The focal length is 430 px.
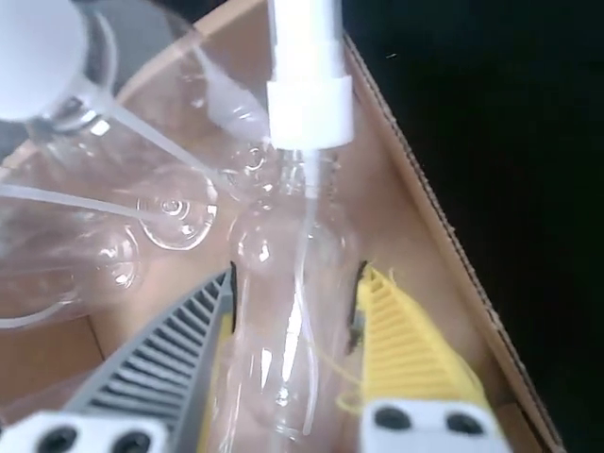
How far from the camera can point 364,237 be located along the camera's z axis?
160 mm

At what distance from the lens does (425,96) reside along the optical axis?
15.7 cm

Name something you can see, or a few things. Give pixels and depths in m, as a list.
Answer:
- brown side wall (415, 216): 0.155 m

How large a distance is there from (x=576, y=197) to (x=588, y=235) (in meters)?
0.013

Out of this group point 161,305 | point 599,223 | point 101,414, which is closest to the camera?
point 101,414

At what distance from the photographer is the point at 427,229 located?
153 millimetres

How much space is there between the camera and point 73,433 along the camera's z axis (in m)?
0.070

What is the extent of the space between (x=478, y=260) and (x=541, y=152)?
0.137 ft

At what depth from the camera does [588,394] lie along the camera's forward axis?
137 millimetres

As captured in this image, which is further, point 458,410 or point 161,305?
point 161,305

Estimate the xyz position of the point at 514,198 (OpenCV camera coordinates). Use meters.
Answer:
(0.076, -0.007, 0.146)

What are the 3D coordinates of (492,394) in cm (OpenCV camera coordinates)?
(6.8, 5.9, 14.6)

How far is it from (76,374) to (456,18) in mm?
206

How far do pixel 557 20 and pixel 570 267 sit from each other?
0.083 m

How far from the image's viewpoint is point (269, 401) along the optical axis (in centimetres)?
16.7

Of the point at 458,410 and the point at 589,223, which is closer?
the point at 458,410

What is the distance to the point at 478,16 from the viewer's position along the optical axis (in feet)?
0.501

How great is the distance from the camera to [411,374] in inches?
3.67
